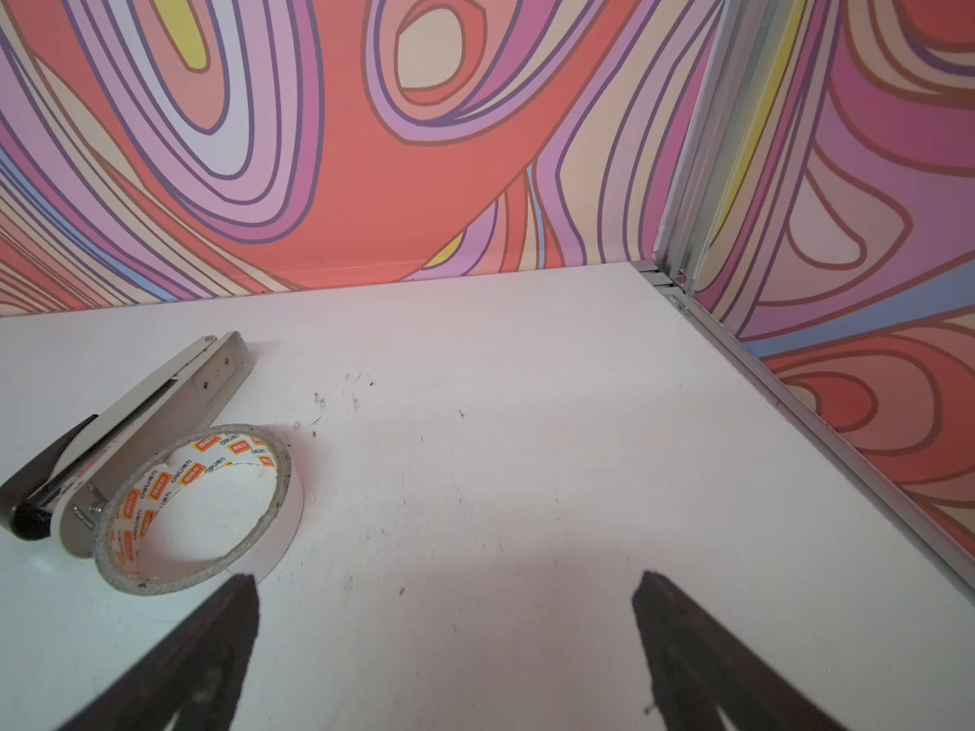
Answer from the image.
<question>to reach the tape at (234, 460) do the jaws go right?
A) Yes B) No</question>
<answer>B</answer>
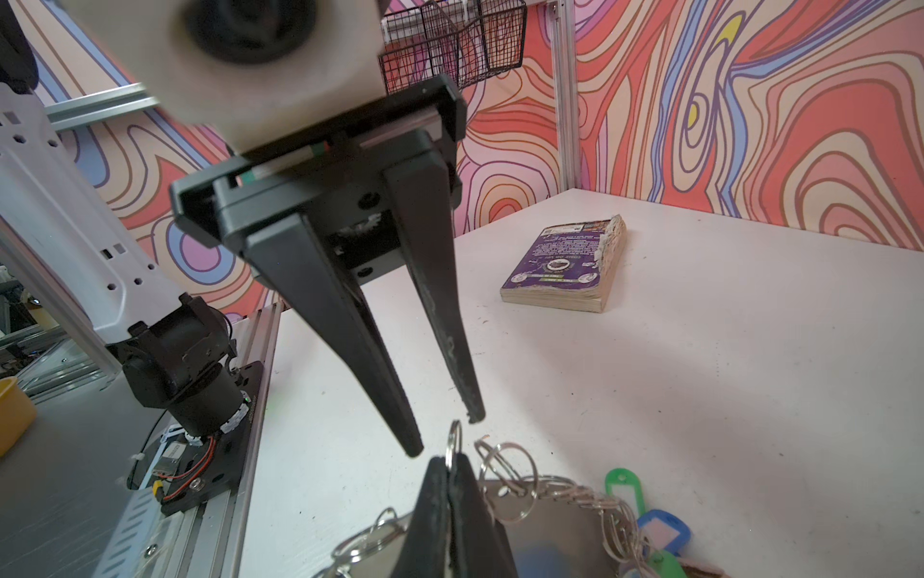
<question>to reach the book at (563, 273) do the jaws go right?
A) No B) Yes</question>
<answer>B</answer>
